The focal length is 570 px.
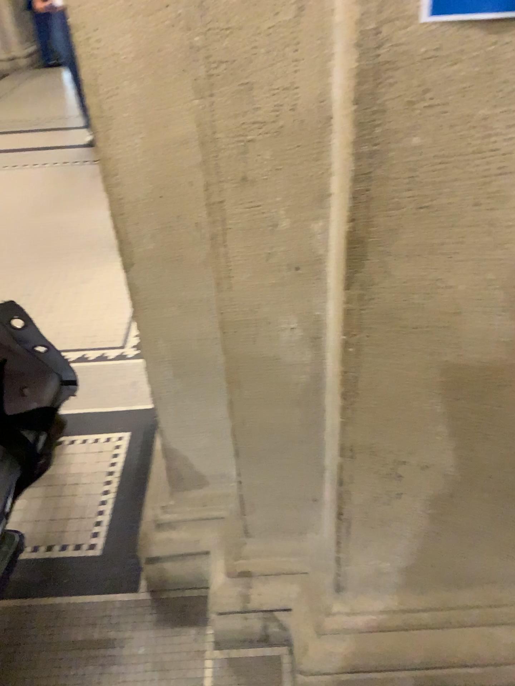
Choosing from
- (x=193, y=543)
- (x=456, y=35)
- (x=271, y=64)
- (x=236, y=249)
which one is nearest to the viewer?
(x=456, y=35)

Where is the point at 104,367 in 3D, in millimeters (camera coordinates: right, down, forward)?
(-618, 105, 2297)

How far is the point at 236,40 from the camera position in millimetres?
704

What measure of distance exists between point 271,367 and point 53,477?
1.14m

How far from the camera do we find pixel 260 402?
3.41ft

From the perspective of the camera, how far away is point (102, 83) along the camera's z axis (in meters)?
0.87

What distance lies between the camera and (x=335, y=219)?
0.71 meters

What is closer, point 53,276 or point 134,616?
point 134,616

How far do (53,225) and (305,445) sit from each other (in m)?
2.92

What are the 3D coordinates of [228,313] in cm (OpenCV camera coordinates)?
(-5, -4, 93)

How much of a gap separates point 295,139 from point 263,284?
8.9 inches

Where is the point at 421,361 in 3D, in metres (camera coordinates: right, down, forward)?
(0.23, 0.03, 0.82)

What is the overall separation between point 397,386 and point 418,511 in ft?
1.00

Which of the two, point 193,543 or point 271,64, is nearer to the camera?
point 271,64

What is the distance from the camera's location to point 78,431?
2.00 meters

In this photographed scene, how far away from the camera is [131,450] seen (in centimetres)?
191

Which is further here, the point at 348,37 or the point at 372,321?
the point at 372,321

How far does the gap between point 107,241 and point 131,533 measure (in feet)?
6.78

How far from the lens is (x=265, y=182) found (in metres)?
0.81

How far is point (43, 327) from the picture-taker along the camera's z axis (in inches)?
99.4

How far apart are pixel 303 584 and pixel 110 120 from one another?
39.3 inches

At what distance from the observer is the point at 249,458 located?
3.66ft

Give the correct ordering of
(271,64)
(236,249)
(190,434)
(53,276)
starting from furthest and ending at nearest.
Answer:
1. (53,276)
2. (190,434)
3. (236,249)
4. (271,64)
